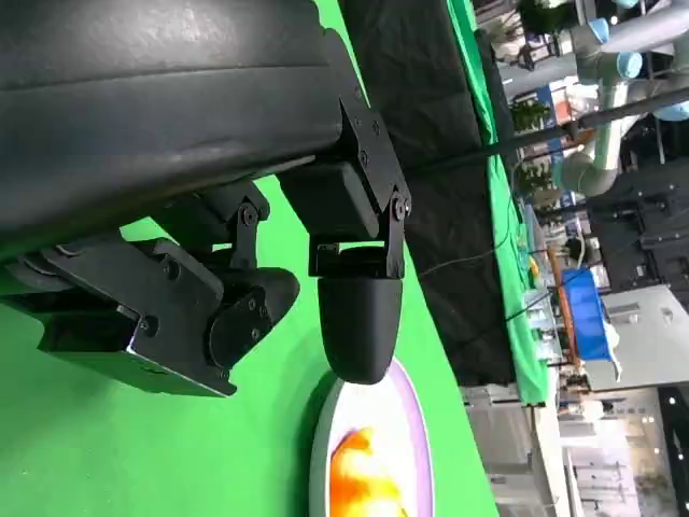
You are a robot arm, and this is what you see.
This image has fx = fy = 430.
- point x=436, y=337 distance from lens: 24 in
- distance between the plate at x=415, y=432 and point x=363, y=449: 4 in
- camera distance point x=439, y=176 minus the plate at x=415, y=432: 22 in
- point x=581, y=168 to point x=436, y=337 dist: 50 in
